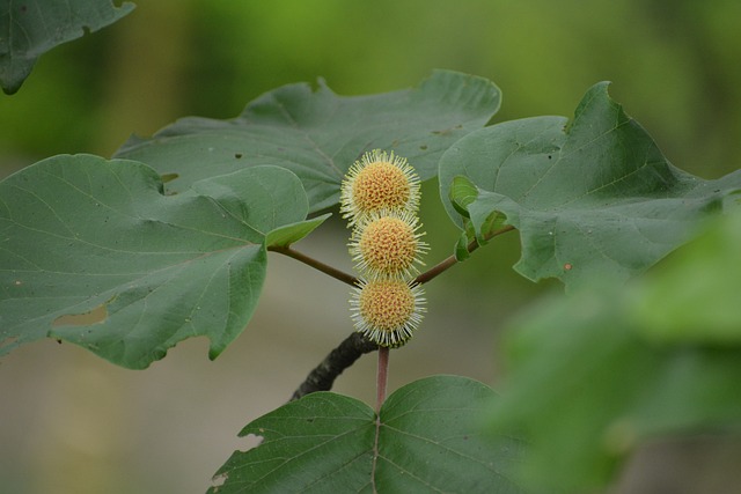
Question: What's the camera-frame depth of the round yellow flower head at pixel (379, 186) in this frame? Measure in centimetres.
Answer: Looks like 40.3 centimetres.

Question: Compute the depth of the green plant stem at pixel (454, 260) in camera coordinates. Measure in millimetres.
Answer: The green plant stem at pixel (454, 260) sits about 389 millimetres away.

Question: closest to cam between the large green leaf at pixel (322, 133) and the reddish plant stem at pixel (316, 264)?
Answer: It looks like the reddish plant stem is nearer.

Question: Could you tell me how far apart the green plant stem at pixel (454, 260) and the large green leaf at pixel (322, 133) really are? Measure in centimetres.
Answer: That's roughly 10.5 centimetres.

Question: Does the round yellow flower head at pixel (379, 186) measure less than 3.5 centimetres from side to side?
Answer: yes

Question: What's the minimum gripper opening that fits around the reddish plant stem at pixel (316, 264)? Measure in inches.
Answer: I'd say 0.1 inches.

